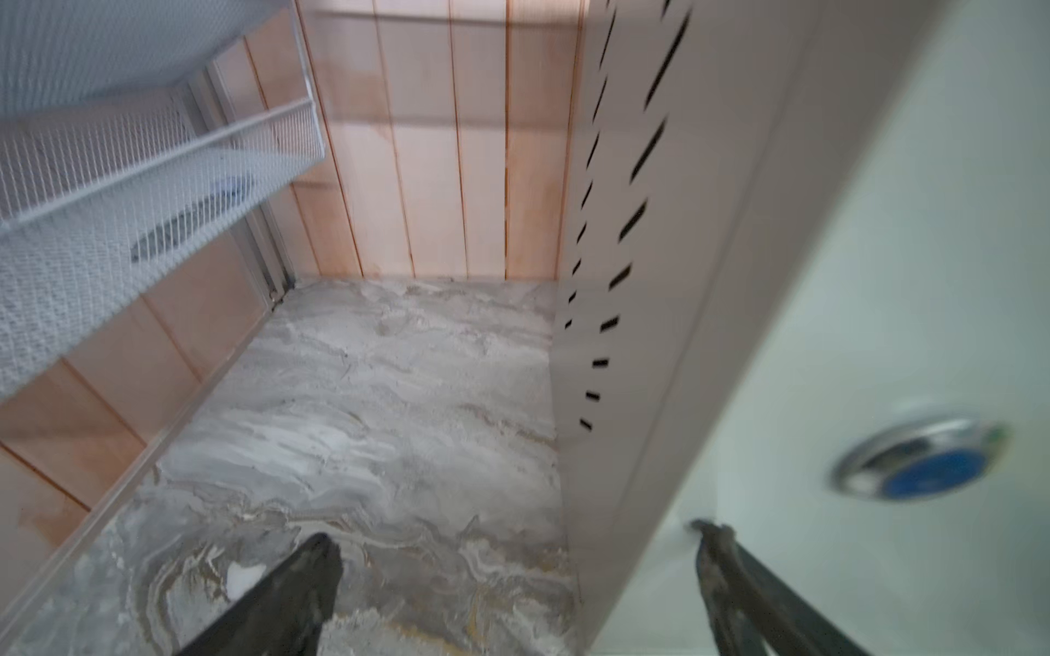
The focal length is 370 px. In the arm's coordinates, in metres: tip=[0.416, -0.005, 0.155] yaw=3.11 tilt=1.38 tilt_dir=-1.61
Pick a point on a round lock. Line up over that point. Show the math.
Round lock: at (920, 460)
Going straight down, the gripper lands: below the image
Gap right in the image ≈ 0.076 m
Gap up in the image ≈ -0.003 m
Image right, in the arm's axes = (cos(yaw), sin(yaw)) = (cos(3.11), sin(3.11)) = (-1.000, 0.032)
Image up, in the arm's axes = (-sin(yaw), cos(yaw)) = (-0.032, -1.000)
Move = gap right × image right + gap up × image up = 0.076 × (-1.000, 0.032) + (-0.003) × (-0.032, -1.000) = (-0.076, 0.005) m
Target = tip + move = (0.416, -0.005) + (-0.076, 0.005) = (0.340, 0.000) m
Distance to move = √((-0.076)² + 0.005²) = 0.076 m
Lined up already (within 0.02 m)? 0.076 ≥ 0.02, so no
